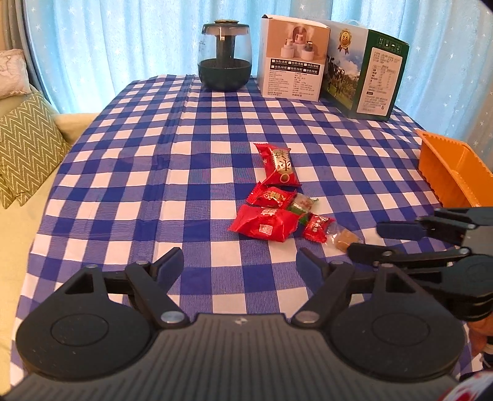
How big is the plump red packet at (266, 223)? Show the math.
True size ≈ 6.1 cm
Opposite edges: (235, 219), (296, 227)
Apparent size = √((296 - 235)² + (227 - 219)²) = 62 px
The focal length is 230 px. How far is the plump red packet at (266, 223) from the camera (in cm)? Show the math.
Distance from the camera = focal length · true size / apparent size = 230 · 6.1 / 62 = 22.6 cm
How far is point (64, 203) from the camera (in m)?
0.234
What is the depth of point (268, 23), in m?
0.365
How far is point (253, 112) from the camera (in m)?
0.416
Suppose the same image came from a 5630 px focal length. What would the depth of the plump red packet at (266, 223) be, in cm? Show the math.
Distance from the camera = focal length · true size / apparent size = 5630 · 6.1 / 62 = 553.9 cm
